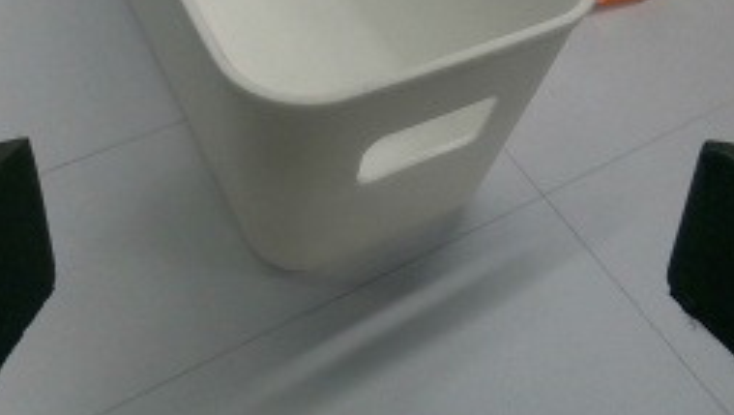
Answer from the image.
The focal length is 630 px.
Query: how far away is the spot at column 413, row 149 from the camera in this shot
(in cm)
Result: 24.0 centimeters, roughly.
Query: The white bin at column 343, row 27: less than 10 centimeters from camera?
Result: no
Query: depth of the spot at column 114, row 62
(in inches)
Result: Estimated at 10.0 inches.
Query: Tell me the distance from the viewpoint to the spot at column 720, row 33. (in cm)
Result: It's 29.8 centimeters away.
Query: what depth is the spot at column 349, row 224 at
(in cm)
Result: I'd estimate 18.8 centimeters.
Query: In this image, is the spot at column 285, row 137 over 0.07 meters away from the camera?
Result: yes
